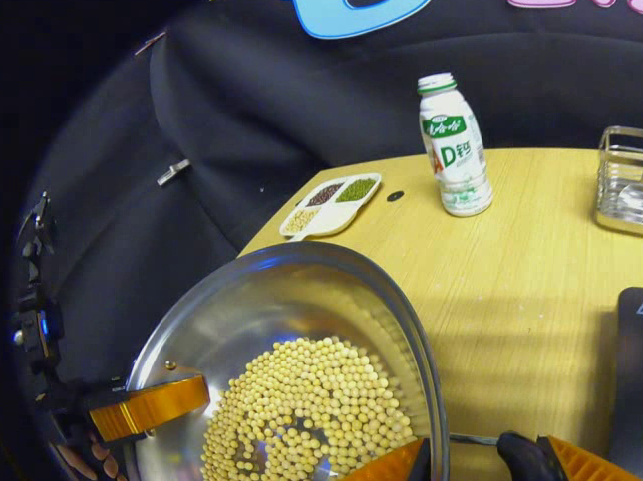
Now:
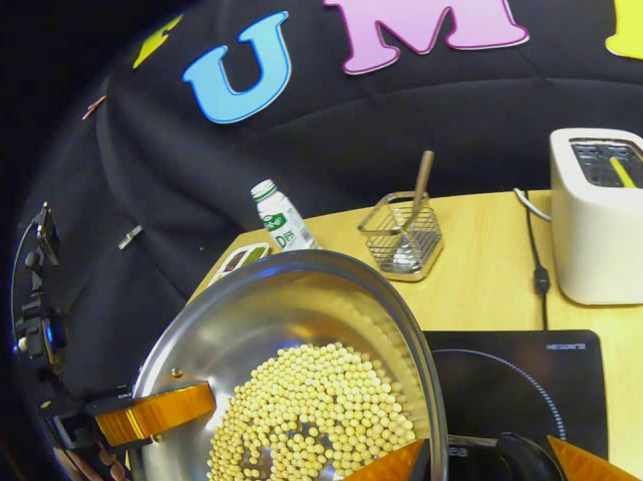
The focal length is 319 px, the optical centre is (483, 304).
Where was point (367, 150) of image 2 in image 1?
[520, 88]
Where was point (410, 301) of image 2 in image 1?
out of view
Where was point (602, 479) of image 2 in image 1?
on the gripper
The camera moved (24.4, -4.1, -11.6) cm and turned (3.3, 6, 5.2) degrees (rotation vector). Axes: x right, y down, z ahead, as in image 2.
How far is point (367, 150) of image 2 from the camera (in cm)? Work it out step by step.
Same point in image 1: (520, 88)
Lens distortion: too large to triangulate
Estimated depth ~ 61.8 cm
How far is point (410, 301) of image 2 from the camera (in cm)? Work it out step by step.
Same point in image 1: out of view, so can't triangulate
Estimated depth ~ 42.5 cm
